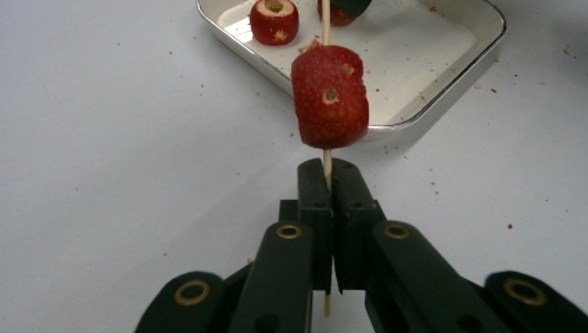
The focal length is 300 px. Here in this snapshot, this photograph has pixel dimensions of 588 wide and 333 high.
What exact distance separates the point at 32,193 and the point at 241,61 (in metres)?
0.120

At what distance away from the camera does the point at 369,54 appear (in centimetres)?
18.3

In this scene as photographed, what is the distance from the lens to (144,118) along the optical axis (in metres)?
0.150

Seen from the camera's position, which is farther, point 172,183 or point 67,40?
point 67,40

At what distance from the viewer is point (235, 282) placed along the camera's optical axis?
0.063m

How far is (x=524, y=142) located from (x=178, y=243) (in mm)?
179

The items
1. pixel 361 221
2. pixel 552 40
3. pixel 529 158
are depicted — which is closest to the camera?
pixel 361 221

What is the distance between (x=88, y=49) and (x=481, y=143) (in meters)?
0.227

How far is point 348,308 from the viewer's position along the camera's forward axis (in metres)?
0.106

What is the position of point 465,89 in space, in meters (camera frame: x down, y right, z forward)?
(-0.045, 0.102, 0.176)

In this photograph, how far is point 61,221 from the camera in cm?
12.1

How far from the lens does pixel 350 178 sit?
84 millimetres

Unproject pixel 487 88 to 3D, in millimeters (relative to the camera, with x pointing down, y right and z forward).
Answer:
(-47, 117, 179)

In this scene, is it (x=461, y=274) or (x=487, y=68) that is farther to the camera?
(x=487, y=68)

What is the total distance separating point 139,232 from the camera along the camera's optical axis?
4.74 inches

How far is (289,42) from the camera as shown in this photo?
0.182 meters

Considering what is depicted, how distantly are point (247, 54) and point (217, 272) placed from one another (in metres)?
0.110
